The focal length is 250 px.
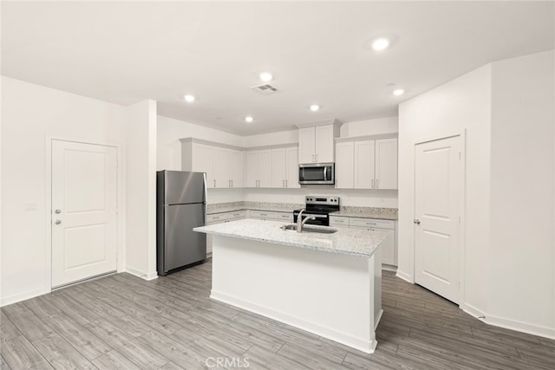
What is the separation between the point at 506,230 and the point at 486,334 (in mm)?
1026

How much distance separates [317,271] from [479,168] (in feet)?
6.82

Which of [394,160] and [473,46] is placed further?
[394,160]

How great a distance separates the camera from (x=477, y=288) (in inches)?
108

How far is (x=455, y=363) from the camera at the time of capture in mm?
2006

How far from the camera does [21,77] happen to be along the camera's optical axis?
3014 mm

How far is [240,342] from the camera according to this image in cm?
230

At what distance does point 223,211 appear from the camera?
523cm

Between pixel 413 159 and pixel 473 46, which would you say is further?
pixel 413 159

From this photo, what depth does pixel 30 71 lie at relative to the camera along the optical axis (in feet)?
9.36

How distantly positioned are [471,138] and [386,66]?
126 cm

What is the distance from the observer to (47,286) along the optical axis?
3334 millimetres

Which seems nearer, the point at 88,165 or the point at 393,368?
the point at 393,368

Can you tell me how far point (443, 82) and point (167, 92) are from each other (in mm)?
3575

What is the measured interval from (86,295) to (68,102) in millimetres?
2637

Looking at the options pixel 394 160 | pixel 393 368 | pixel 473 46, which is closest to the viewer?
pixel 393 368

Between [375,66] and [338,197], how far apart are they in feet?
9.89

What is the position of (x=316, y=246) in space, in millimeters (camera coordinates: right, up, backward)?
(336, -537, -2205)

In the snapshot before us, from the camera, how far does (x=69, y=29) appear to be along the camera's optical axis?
2.07 meters

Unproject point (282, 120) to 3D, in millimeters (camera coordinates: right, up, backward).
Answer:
(94, 1284, -4996)

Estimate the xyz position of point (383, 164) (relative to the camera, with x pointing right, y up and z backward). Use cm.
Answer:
(192, 38, -457)

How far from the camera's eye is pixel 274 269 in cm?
272

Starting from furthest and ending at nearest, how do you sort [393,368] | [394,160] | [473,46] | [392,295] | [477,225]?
1. [394,160]
2. [392,295]
3. [477,225]
4. [473,46]
5. [393,368]
